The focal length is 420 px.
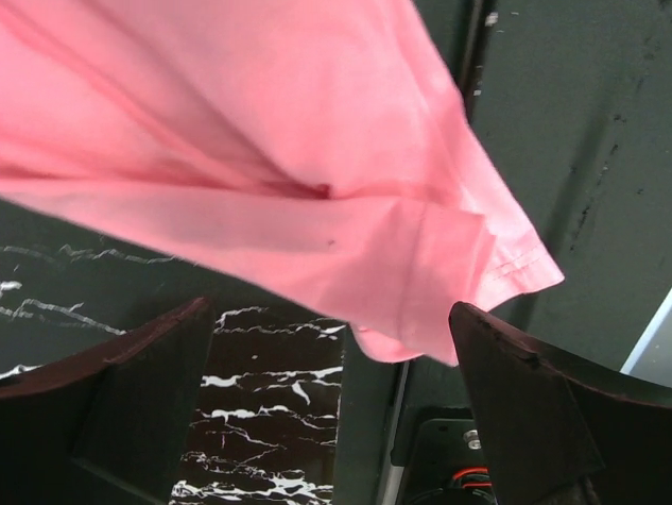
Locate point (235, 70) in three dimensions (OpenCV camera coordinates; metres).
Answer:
(-0.037, -0.066, 0.150)

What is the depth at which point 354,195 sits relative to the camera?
176 mm

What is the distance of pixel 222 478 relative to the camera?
321 millimetres

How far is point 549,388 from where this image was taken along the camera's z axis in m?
0.081

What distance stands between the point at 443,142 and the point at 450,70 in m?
0.028

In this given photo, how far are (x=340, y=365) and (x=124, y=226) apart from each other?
0.459ft

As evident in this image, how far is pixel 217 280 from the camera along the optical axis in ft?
0.701

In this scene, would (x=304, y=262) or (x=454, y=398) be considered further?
(x=454, y=398)

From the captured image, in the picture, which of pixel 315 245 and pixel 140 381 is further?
pixel 315 245

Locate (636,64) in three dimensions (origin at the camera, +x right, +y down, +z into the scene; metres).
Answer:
(0.111, -0.069, 0.151)

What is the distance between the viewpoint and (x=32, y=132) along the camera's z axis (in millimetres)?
166

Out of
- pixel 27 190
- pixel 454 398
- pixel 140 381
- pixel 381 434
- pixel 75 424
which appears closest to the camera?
pixel 75 424

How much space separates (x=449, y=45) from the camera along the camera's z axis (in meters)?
0.153

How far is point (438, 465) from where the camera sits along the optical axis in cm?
29.6

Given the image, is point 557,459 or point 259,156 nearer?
point 557,459

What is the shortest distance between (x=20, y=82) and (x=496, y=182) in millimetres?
193

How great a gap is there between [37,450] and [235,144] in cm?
13.1

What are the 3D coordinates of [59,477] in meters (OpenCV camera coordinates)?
(-0.046, 0.037, 0.068)

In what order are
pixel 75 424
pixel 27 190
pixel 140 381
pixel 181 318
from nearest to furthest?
pixel 75 424 → pixel 140 381 → pixel 181 318 → pixel 27 190

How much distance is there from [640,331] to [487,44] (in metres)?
0.179

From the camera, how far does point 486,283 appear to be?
20.4 cm

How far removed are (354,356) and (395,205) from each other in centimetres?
11.3

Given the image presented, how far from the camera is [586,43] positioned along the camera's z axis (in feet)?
0.486
